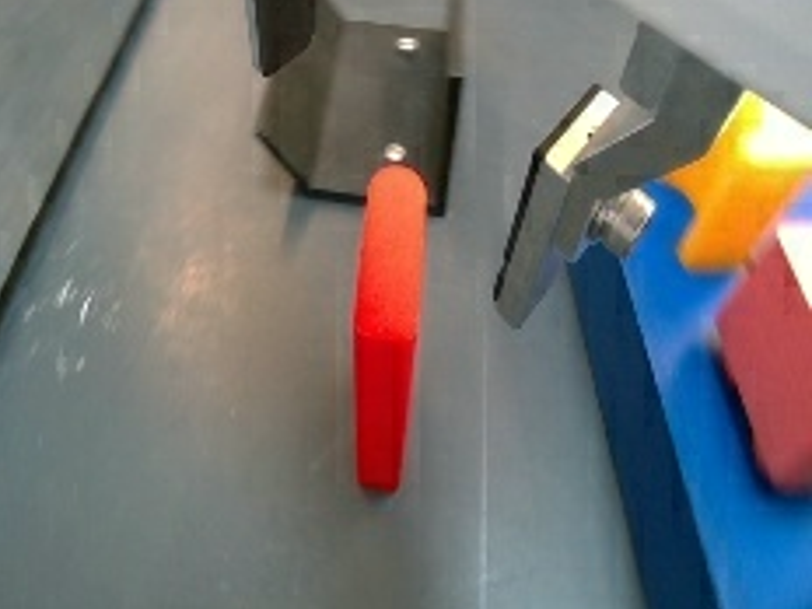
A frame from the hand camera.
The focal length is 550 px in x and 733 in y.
[request] From this photo, how wide is the red block near (x=393, y=243)? Report lengths in cm. A rough figure will do. Just the number.
[reply] 2
[request] Where along the depth axis is the blue board, counting from the camera? Report lengths in cm. A rough figure will do. Just the number.
[reply] 18
